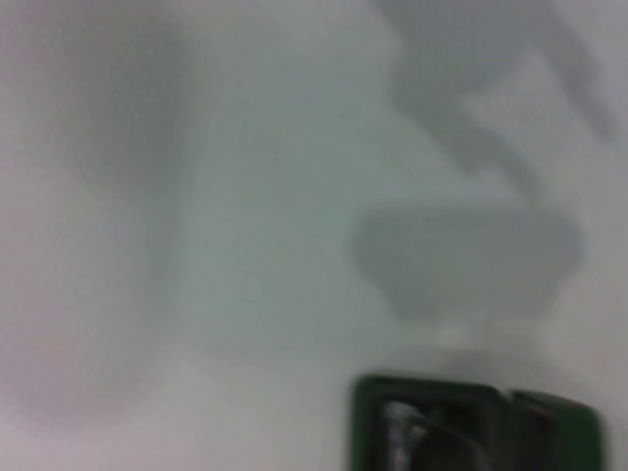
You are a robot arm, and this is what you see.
Distance of the surface at x=171, y=16 from the lens? In mm, please. Roughly is fine.
252
Where along the depth axis is the surface at x=78, y=60, counting from the camera? In mm, please. Roughly is fine.
243
Please give distance of the surface at x=213, y=25 from the surface at x=137, y=299. In mm, please. Roughly is fine.
119
how far between the surface at x=9, y=178 and the surface at x=78, y=60
In mm, please. Roughly is fine.
55
